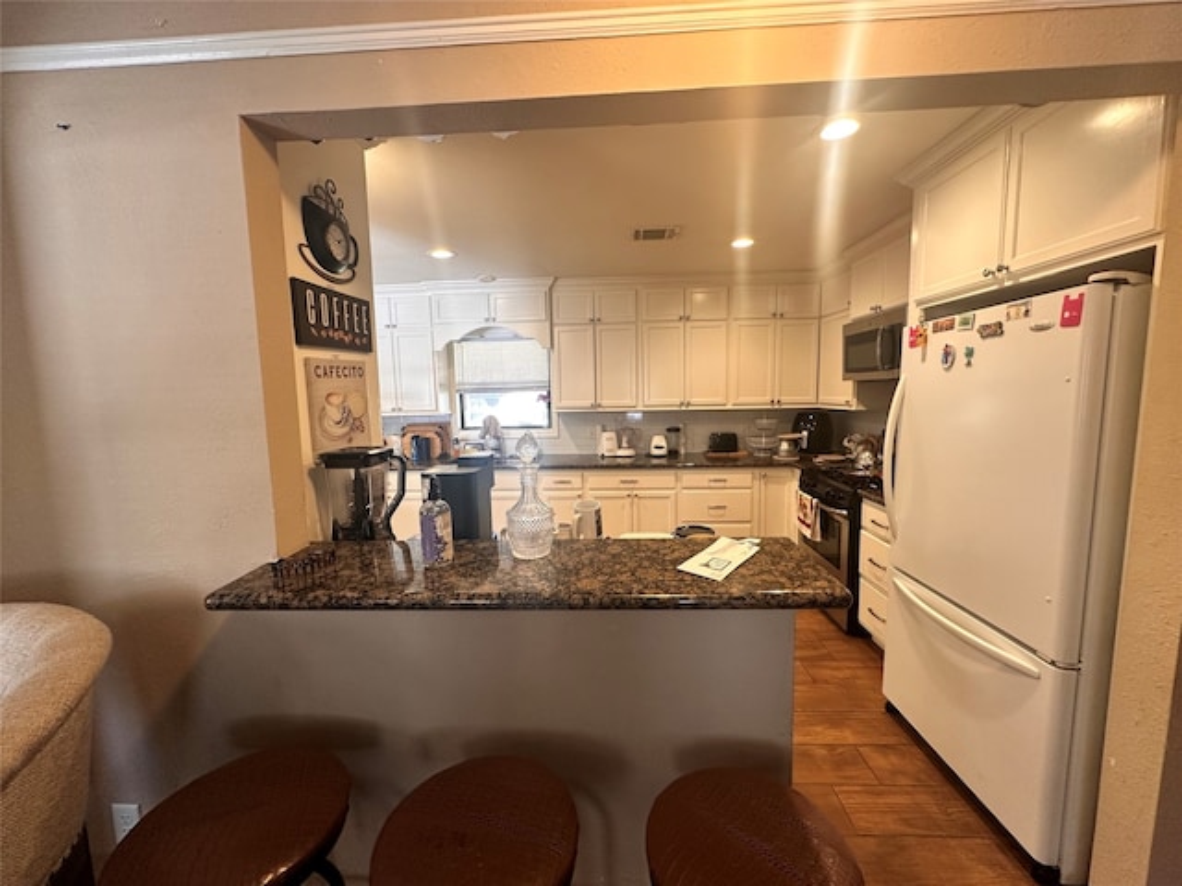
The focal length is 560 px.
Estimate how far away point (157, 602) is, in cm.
129.6
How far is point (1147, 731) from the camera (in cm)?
129.4
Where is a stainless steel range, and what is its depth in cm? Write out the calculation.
Pixel: (839, 526)
Edge pixels: (835, 462), (846, 632)
Apparent span = √((846 - 835)² + (632 - 462)²) = 170 px
Physical span ≈ 83.6 cm
Distance = focal length × physical span / apparent span = 560 × 83.6 / 170 = 275.4 cm
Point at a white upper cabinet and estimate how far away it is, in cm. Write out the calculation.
Pixel: (1038, 194)
Edge pixels: (913, 250), (1166, 135)
Apparent span = √((1166 - 913)² + (250 - 135)²) = 278 px
Physical span ≈ 77.4 cm
Distance = focal length × physical span / apparent span = 560 × 77.4 / 278 = 155.9 cm
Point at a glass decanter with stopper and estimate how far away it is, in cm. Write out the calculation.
Pixel: (530, 508)
Edge pixels: (527, 431), (530, 558)
Apparent span = √((530 - 527)² + (558 - 431)²) = 127 px
Physical span ≈ 29.0 cm
Distance = focal length × physical span / apparent span = 560 × 29.0 / 127 = 127.9 cm
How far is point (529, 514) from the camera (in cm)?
127.6
